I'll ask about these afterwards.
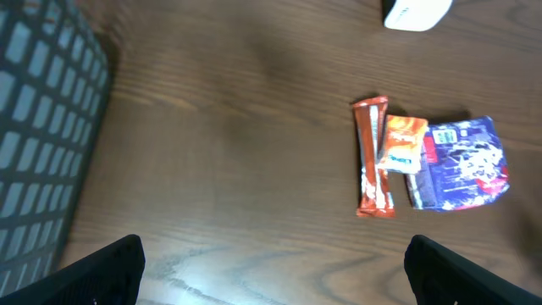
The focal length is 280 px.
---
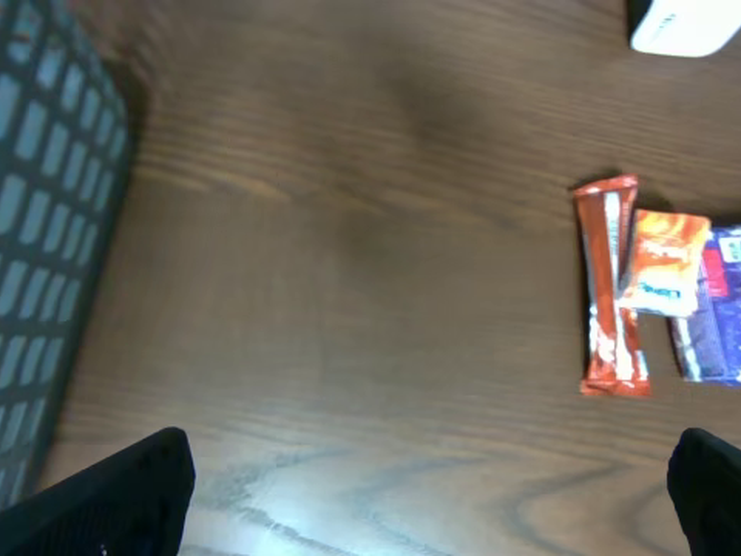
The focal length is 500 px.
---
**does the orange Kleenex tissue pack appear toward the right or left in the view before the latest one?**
Right

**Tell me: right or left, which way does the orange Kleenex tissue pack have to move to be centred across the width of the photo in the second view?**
Left

